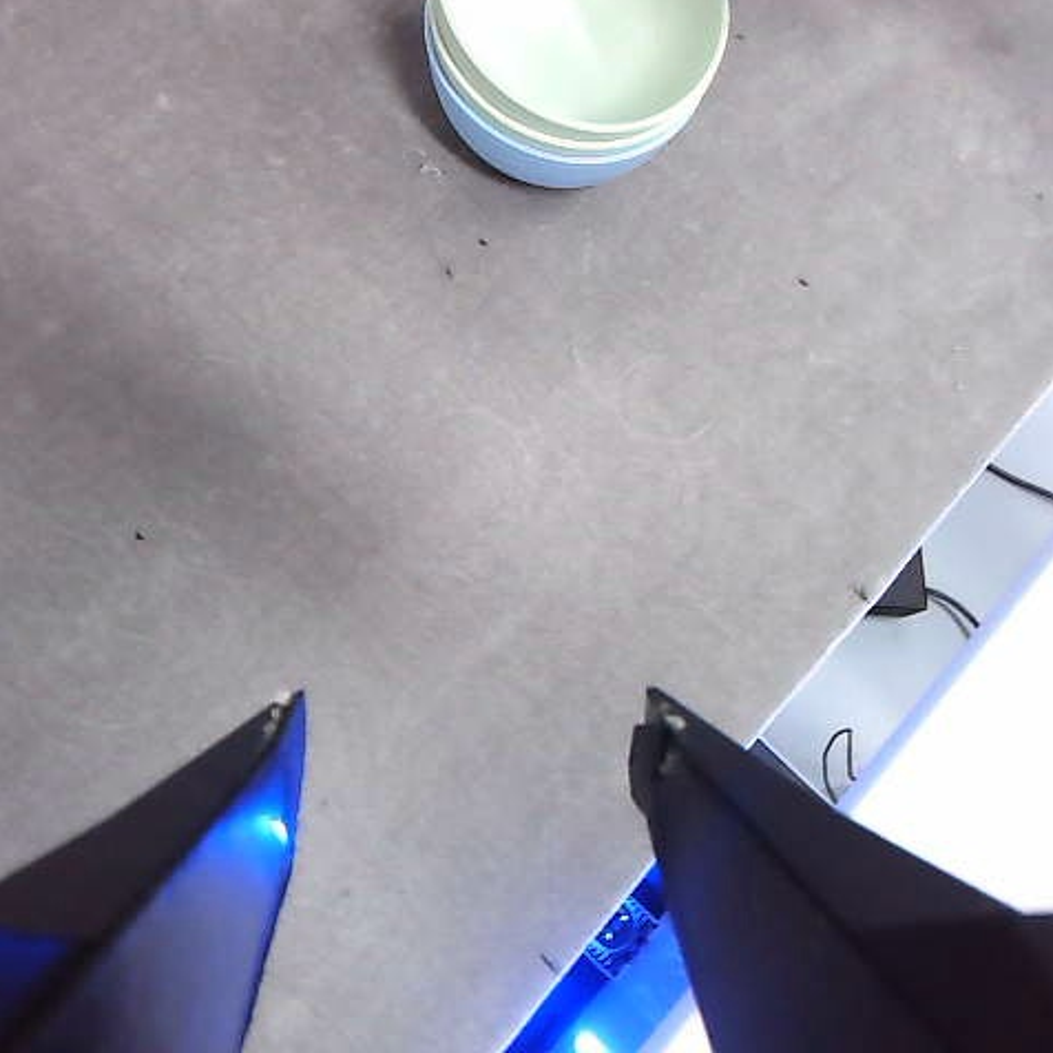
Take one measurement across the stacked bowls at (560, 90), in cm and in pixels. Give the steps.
True span: about 12.7 cm
Opposite edges: (434, 90), (706, 90)
Span in the image = 706 - 434 = 272 px
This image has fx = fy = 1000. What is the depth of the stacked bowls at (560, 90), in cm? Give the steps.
Distance = focal length * true span / span in the image = 1000 * 12.7 / 272 = 46.7 cm
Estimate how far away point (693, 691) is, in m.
0.45
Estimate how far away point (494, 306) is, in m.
0.49
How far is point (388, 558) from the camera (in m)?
0.45
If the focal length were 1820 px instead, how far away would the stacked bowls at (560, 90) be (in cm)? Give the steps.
Distance = focal length * true span / span in the image = 1820 * 12.7 / 272 = 85.0 cm
